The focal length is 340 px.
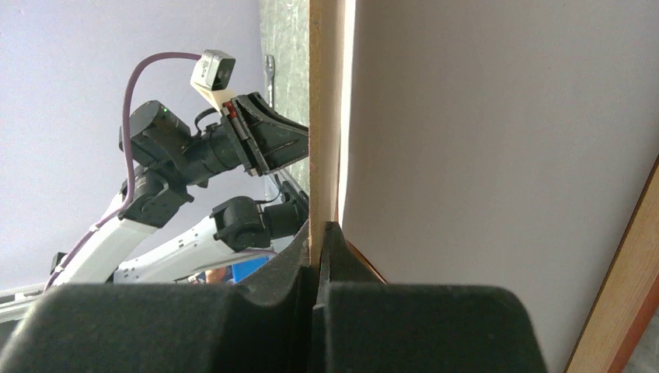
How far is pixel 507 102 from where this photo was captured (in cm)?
19.1

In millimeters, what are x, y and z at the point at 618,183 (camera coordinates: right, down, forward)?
(133, -1, 157)

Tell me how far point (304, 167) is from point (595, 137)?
468 millimetres

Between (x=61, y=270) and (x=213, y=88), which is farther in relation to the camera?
(x=61, y=270)

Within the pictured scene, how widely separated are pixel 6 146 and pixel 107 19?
32.2 cm

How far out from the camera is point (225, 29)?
2.373 ft

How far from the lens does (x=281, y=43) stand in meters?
0.60

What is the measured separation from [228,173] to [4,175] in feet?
1.44

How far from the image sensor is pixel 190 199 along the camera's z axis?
0.46 metres

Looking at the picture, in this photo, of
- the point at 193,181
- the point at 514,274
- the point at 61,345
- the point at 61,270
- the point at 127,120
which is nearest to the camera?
the point at 61,345

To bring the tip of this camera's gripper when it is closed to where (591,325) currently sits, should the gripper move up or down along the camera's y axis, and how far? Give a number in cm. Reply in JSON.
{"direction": "down", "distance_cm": 5.4}

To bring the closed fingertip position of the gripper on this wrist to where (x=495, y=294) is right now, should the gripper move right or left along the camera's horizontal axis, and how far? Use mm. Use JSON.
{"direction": "right", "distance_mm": 22}

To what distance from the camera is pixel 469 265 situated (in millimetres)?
226

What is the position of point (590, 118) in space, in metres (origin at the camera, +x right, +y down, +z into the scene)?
(0.124, -0.032, 0.163)

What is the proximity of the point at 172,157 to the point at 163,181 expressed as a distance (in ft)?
0.13

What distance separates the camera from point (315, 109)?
97mm

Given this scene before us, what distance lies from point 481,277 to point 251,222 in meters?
0.41

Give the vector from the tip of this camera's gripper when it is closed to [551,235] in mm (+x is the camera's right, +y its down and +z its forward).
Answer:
(127, 10, 39)

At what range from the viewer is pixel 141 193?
1.436 ft

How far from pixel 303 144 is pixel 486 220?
0.28m

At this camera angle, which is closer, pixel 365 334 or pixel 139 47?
pixel 365 334

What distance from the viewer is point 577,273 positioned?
18.0 cm

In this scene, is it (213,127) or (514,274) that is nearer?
(514,274)

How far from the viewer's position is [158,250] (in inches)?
22.37

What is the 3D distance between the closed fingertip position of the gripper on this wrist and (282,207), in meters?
0.47

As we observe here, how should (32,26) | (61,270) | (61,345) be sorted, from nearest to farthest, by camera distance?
(61,345), (61,270), (32,26)

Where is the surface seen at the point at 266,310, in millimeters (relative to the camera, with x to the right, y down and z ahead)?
(-9, 16, 44)
